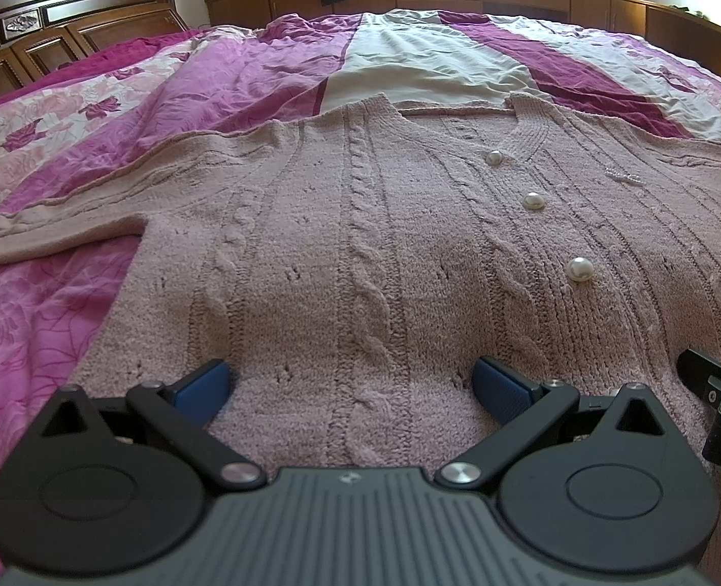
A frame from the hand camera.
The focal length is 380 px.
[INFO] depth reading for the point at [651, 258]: 16.3 centimetres
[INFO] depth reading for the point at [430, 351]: 14.0 centimetres
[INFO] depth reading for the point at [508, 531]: 4.7 centimetres
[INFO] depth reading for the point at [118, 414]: 7.9 centimetres
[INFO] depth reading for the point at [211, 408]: 11.6 centimetres
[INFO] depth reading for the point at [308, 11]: 179.2 centimetres
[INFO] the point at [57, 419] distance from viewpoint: 6.6 centimetres
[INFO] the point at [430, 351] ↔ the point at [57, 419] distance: 12.5 centimetres
